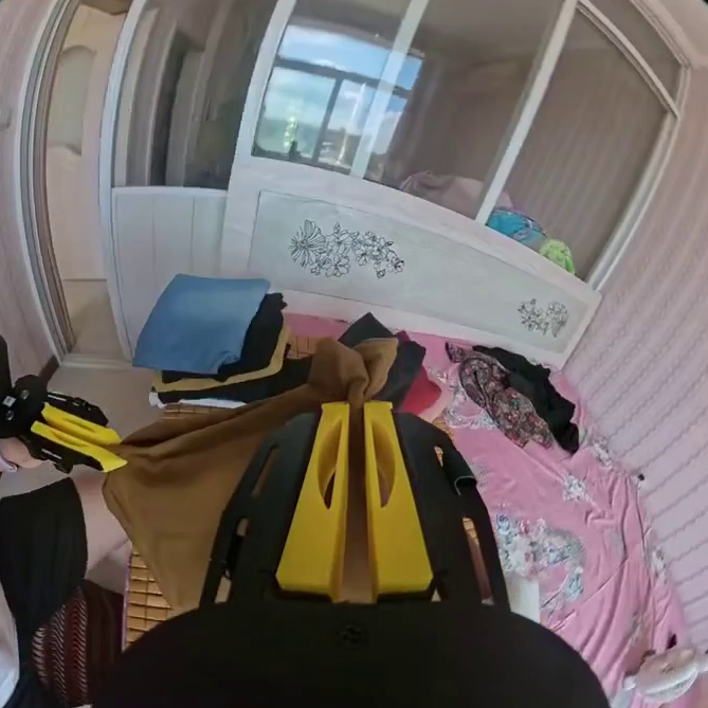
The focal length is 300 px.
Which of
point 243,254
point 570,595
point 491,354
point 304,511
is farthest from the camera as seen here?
point 491,354

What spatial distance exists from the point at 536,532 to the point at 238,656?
3.138 ft

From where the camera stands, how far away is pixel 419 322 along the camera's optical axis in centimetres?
121.0

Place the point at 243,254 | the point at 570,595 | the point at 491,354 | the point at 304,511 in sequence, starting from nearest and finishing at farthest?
the point at 304,511
the point at 570,595
the point at 243,254
the point at 491,354

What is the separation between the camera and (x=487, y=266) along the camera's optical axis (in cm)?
112.2

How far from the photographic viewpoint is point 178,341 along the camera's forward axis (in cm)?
53.9

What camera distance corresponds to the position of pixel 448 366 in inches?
45.25

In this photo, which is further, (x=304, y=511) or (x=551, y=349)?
(x=551, y=349)

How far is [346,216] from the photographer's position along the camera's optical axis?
0.925 meters

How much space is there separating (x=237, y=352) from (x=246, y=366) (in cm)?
8.0

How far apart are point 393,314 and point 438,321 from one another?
0.209 meters

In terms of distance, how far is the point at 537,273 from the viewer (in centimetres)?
118.3

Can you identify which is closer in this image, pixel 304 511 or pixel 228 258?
pixel 304 511

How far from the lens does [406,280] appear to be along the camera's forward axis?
1095 mm

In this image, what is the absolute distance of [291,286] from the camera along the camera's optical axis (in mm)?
1028

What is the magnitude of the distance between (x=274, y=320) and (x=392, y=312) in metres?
0.643

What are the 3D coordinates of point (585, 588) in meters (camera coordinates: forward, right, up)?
(0.531, 0.712, -0.665)

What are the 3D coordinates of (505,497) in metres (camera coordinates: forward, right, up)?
(0.733, 0.450, -0.406)

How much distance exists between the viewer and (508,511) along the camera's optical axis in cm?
70.0

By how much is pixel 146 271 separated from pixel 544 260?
1.687 meters

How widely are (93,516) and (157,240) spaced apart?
38.59 inches

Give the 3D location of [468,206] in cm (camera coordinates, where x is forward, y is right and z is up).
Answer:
(108.6, 45.4, 60.3)

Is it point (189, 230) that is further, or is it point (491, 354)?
point (491, 354)
